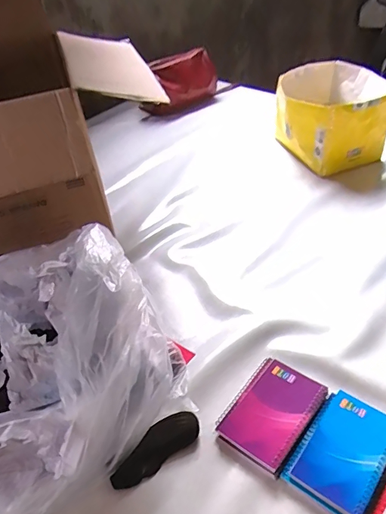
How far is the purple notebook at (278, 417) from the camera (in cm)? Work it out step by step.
Endpoints: (298, 371), (243, 455)
Actual span: about 12.7 cm
Span in the image = sqrt((298 - 243)^2 + (455 - 371)^2) = 100 px
Focal length: about 420 px
Distance = focal length * actual span / span in the image = 420 * 12.7 / 100 = 53.3 cm
